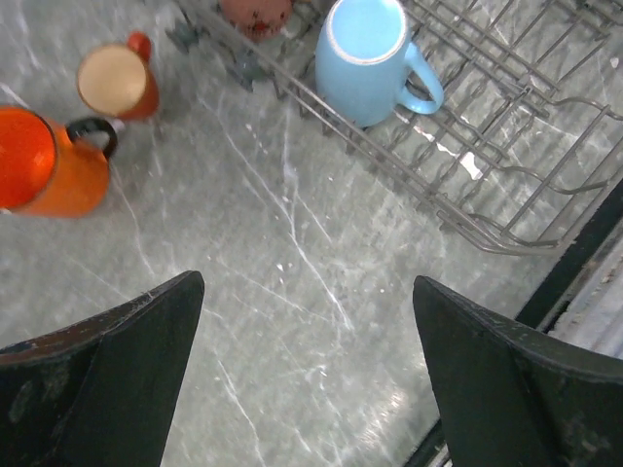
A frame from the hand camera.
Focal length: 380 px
Input: If a cursor moved straight across the picture from right to left, would it pass the small orange mug at x=115, y=82 before the light blue mug at x=366, y=55?
Output: No
Input: If this photo were flipped upside down, would the small orange mug at x=115, y=82 appear below the large orange mug at x=54, y=175?
Output: Yes
Input: Does a leftward nudge carry the rack at x=513, y=175 toward the centre or away from the centre of the image?
Output: Toward the centre
Input: If this photo were rotated 180 degrees, which would then sit nearer the top edge, the light blue mug at x=366, y=55 or the large orange mug at x=54, y=175?
Output: The large orange mug
Input: Would the test x > width / 2 evaluate to true for the large orange mug at x=54, y=175?
Output: No
